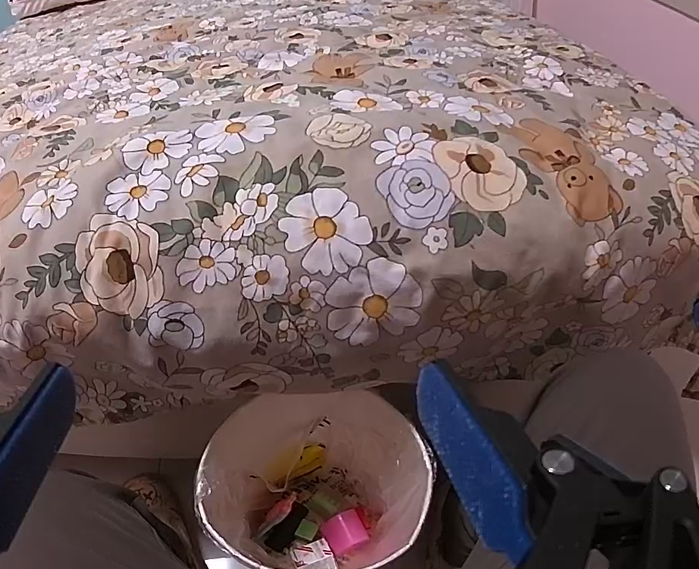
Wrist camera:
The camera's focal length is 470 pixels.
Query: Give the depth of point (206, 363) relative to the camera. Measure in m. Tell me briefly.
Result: From the viewpoint of this photo, point (206, 363) is 0.399 m away.
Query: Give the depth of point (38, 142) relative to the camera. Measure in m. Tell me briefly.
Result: From the viewpoint of this photo, point (38, 142) is 0.472 m away.
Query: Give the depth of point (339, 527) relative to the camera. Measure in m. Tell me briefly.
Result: From the viewpoint of this photo, point (339, 527) is 0.635 m away.
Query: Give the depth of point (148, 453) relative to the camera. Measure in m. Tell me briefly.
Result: From the viewpoint of this photo, point (148, 453) is 0.688 m away.
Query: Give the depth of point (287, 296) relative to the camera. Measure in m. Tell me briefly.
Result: From the viewpoint of this photo, point (287, 296) is 0.382 m away.
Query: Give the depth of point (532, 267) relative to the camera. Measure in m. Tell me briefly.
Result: From the viewpoint of this photo, point (532, 267) is 0.392 m away.
